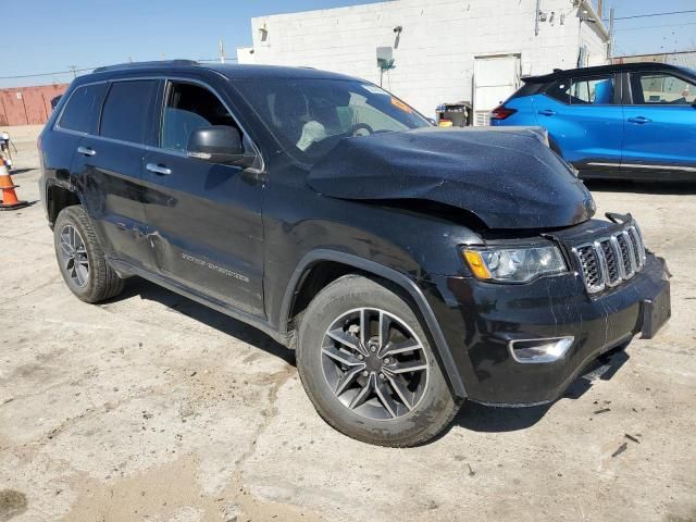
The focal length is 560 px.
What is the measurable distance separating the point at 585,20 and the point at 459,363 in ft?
56.8

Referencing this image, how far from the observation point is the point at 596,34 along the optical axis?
2059cm

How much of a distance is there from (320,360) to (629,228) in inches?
65.1

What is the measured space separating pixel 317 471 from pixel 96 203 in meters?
2.71

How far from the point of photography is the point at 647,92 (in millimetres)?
7484

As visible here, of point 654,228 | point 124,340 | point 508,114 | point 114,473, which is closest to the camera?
point 114,473

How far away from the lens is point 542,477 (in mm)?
2459

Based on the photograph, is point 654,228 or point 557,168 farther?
point 654,228

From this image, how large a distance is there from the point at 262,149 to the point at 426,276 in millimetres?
1196

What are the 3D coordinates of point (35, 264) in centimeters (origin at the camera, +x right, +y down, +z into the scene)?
(-332, 4, 592)

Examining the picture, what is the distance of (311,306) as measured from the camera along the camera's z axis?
108 inches

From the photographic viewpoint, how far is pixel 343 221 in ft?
8.27

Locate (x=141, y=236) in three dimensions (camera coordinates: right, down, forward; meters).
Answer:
(-1.37, -0.16, 3.71)

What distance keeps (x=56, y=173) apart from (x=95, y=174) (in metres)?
0.69

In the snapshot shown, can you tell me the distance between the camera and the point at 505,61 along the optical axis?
15.5 meters

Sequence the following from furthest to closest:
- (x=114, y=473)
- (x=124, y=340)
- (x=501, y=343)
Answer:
(x=124, y=340) → (x=114, y=473) → (x=501, y=343)

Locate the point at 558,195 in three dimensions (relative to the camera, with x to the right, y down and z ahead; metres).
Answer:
(0.92, -0.29, 2.45)

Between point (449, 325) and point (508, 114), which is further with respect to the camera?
point (508, 114)

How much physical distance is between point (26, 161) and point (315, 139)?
1619 centimetres

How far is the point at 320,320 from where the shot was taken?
8.84ft

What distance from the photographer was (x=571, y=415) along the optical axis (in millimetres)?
2908

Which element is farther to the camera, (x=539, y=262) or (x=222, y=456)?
(x=222, y=456)

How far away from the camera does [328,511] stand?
2.31 metres
